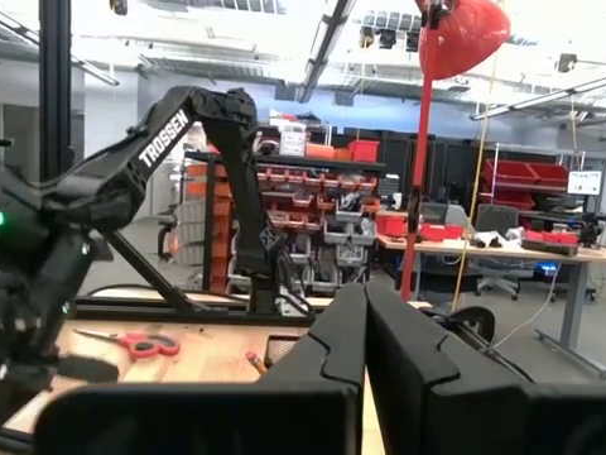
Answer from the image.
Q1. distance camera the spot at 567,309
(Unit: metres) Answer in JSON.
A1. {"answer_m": 2.53}

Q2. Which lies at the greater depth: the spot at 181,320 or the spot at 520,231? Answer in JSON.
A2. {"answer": "spot at 520,231"}

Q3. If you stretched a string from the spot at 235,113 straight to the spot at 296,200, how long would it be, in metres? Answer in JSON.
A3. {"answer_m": 1.57}

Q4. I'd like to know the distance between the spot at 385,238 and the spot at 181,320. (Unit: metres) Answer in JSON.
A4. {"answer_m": 1.72}

